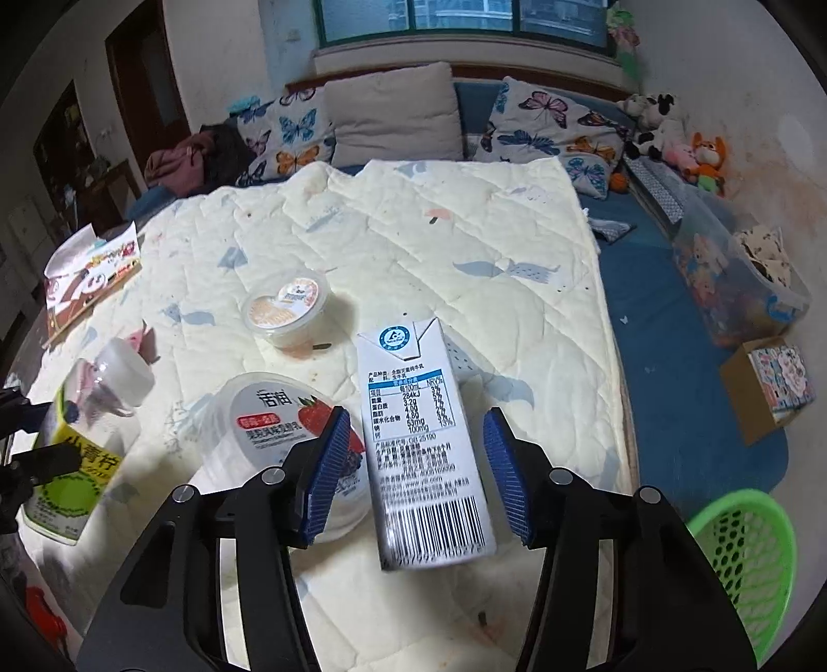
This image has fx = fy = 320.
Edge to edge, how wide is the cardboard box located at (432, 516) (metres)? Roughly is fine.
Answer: Approx. 0.04 metres
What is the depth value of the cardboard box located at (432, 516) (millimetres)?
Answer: Approx. 95 millimetres
